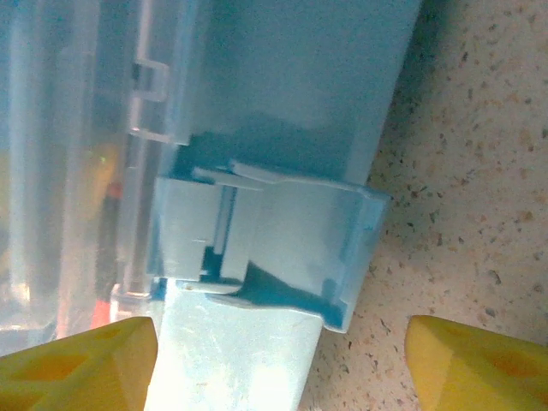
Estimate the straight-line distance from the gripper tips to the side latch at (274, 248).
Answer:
0.025 m
